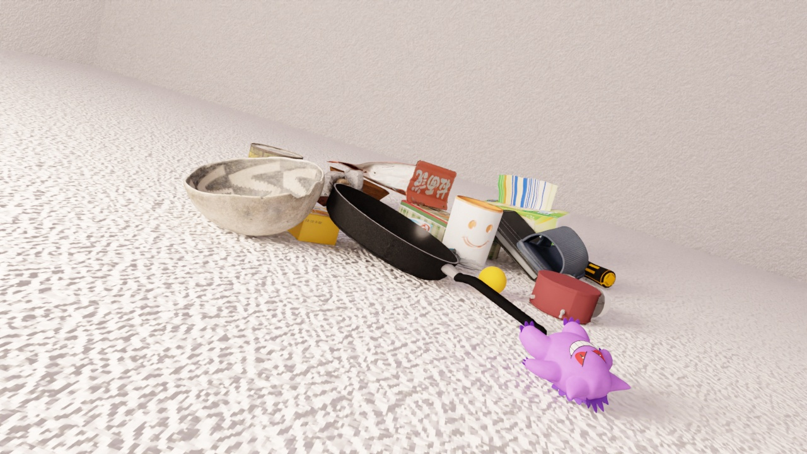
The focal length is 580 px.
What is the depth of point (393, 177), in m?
1.138
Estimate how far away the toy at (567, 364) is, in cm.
53.9
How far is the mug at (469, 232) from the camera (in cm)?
97.0
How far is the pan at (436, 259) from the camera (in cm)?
77.6
